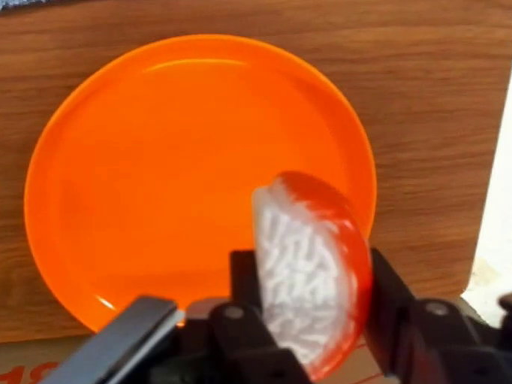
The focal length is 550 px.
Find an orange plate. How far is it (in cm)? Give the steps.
Location: (206, 114)
Edge pixels: (28, 238), (346, 100)
Size in the image = sqrt((346 - 28)^2 + (238 - 100)^2) = 347 px
Physical size: about 17.8 cm
Distance = focal length * physical size / size in the image = 550 * 17.8 / 347 = 28.2 cm
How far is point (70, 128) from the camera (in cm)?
28.0
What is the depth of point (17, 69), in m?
0.269
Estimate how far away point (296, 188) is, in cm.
15.6
